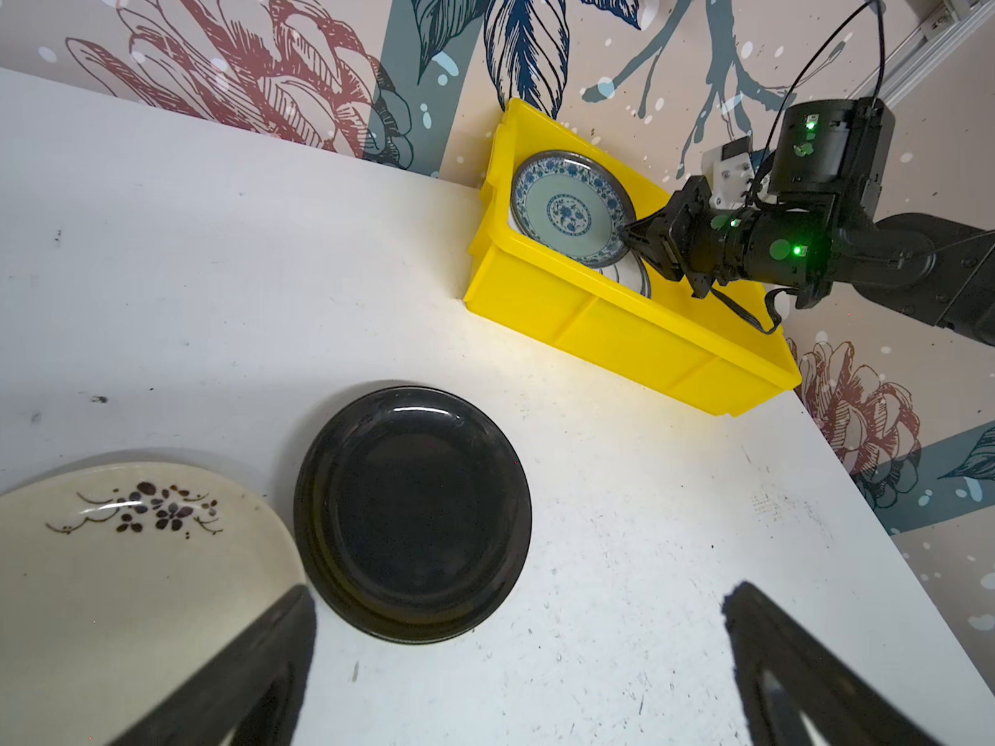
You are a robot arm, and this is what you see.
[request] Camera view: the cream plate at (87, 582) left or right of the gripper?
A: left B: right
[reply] A
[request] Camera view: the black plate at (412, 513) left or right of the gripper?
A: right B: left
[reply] B
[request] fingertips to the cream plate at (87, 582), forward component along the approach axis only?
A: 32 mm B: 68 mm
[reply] B
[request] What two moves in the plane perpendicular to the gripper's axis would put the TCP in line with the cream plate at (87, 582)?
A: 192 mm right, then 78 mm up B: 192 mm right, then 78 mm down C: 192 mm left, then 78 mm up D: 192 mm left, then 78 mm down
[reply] D
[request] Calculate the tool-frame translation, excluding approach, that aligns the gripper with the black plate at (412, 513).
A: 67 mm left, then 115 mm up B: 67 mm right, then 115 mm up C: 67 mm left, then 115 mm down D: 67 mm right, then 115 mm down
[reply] C
